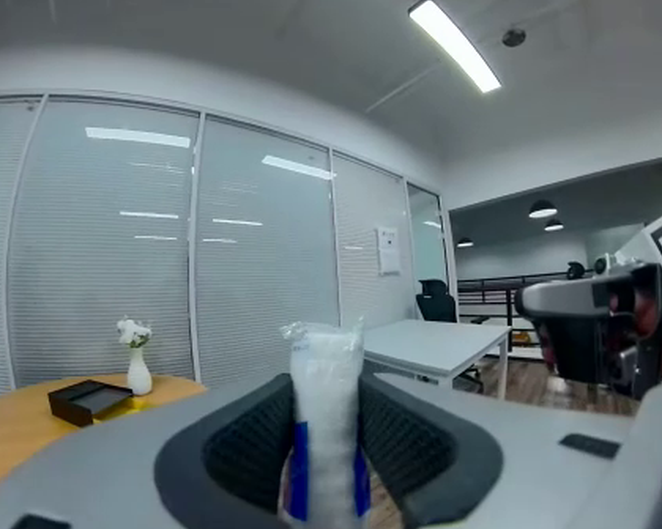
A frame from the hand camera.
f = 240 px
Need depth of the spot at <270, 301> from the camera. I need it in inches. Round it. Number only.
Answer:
60
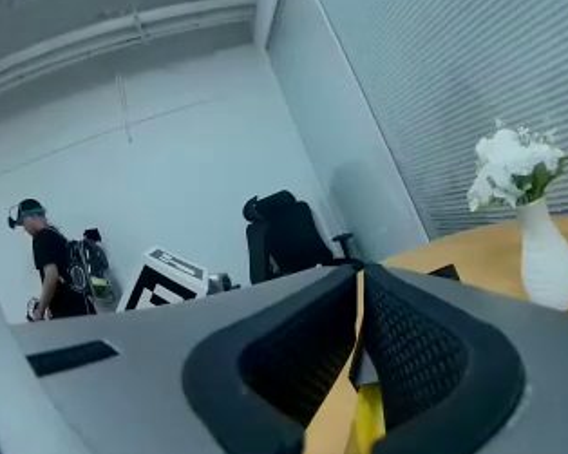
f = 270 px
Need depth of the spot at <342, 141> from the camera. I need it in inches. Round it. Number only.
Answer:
60
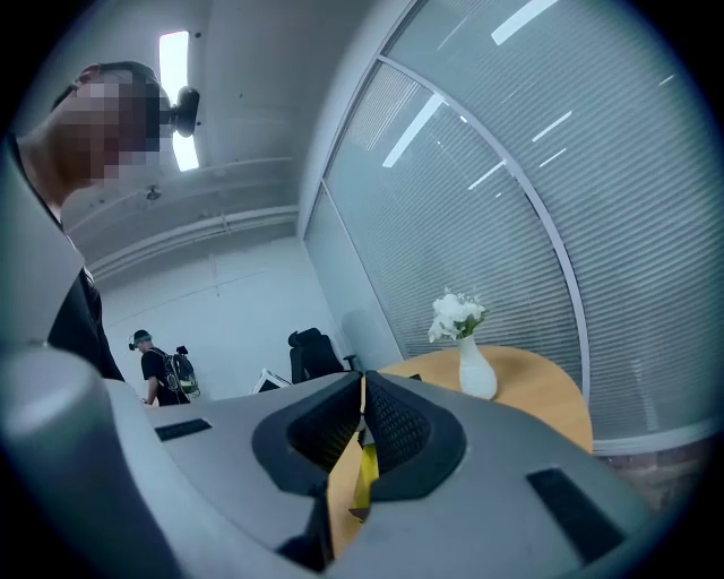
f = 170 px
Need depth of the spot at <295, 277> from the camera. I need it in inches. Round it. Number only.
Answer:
90
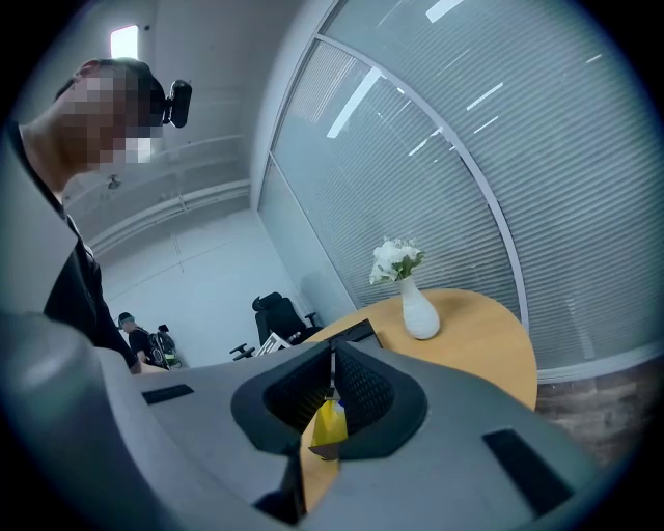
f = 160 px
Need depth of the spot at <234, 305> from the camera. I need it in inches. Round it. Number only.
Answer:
74
